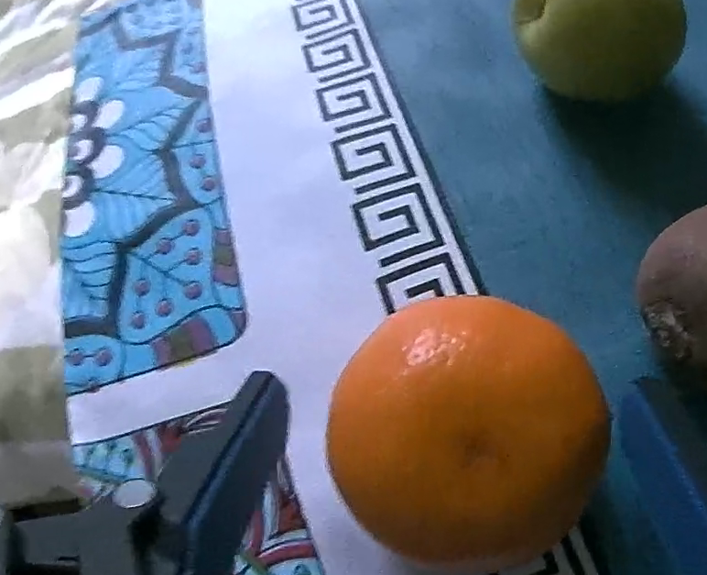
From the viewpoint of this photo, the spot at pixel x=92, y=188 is 0.189 m away.
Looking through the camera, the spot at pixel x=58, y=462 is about 0.152 m away.
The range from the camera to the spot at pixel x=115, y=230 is 0.180 m.
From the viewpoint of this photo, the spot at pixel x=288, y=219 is 0.169 m away.
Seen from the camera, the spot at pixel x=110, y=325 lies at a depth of 0.166 m.
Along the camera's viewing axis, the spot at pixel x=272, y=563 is 0.133 m out.
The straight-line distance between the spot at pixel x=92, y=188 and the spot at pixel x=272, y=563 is 0.140 m.
